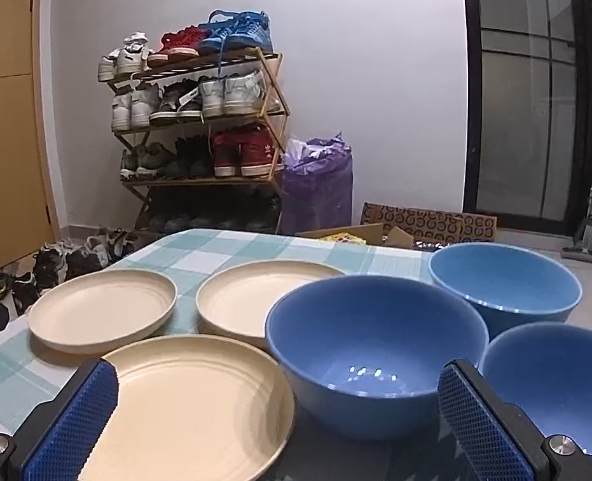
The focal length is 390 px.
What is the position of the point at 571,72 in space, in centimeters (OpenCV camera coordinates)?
(140.3, -86.0, 147.8)

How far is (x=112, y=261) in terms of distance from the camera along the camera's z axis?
5.413 ft

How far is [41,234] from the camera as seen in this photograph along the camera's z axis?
1.941 metres

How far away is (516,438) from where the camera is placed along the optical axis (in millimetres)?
68

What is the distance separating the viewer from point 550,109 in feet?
5.226

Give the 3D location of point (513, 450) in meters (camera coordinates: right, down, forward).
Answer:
(0.047, 0.044, 0.065)

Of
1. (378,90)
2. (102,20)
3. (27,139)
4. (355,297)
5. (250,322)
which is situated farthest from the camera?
(27,139)

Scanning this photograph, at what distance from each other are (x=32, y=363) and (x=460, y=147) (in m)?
1.330

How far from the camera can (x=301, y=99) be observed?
138.8 cm

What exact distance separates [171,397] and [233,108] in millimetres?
1045

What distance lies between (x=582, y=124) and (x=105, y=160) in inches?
98.24

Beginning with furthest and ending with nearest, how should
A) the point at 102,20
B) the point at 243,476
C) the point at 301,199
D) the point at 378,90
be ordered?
the point at 102,20, the point at 378,90, the point at 301,199, the point at 243,476

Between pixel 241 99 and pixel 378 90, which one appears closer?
pixel 241 99

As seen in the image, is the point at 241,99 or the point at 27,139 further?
the point at 27,139

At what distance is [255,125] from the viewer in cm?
130.1

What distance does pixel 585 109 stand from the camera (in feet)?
4.913

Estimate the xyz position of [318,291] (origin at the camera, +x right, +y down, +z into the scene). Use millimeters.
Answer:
(20, 45, 343)

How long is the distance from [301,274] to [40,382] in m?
0.357

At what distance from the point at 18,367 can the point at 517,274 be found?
0.573 meters

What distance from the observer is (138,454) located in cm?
24.1

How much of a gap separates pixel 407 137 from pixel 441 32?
1.322 feet

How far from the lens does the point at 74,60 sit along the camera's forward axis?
1.723m

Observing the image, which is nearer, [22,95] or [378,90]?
[378,90]
